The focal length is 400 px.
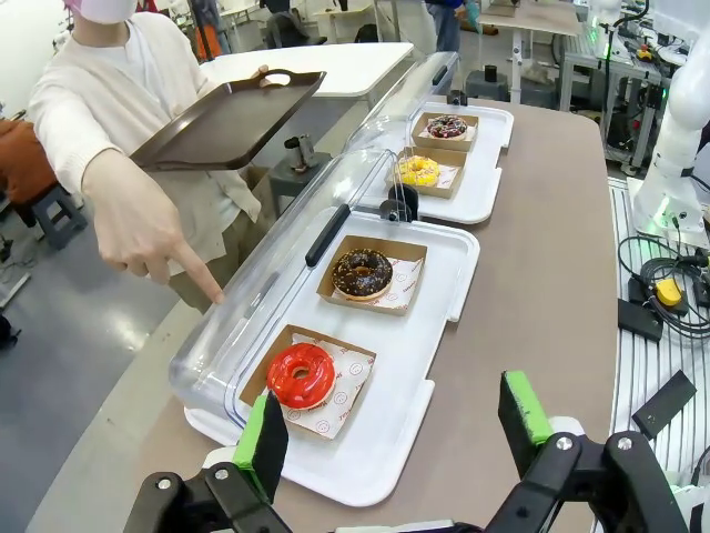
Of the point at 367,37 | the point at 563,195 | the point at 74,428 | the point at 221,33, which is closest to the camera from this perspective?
the point at 563,195

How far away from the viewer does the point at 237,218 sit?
0.974 metres

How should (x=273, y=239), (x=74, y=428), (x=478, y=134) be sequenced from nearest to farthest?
(x=273, y=239) → (x=478, y=134) → (x=74, y=428)

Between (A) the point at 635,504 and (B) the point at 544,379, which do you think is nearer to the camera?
(A) the point at 635,504

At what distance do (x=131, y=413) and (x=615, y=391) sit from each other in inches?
67.52

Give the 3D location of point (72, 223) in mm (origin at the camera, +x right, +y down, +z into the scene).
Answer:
(-2065, -357, 2438)

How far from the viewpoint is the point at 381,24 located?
11.073 feet

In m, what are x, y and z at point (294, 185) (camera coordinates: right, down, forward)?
(-0.256, -0.373, 1.701)

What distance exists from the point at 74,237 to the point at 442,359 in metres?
2.901

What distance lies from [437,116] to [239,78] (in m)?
0.984

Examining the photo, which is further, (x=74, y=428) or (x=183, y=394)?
(x=74, y=428)

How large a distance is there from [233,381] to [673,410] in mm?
707

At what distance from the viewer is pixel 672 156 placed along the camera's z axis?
2.259ft

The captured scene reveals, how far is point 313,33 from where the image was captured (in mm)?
3727

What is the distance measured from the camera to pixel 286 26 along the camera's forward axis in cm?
322.4

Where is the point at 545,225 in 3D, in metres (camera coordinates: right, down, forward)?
(0.347, -0.084, 0.671)

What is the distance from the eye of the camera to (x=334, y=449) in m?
0.461

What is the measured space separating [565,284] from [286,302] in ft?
1.446

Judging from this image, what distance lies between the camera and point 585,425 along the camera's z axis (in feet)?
1.411

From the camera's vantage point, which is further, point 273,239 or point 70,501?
point 70,501

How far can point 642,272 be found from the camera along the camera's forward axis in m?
0.723

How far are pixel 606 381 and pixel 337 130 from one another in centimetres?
254.1

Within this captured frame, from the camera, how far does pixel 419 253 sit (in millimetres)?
638
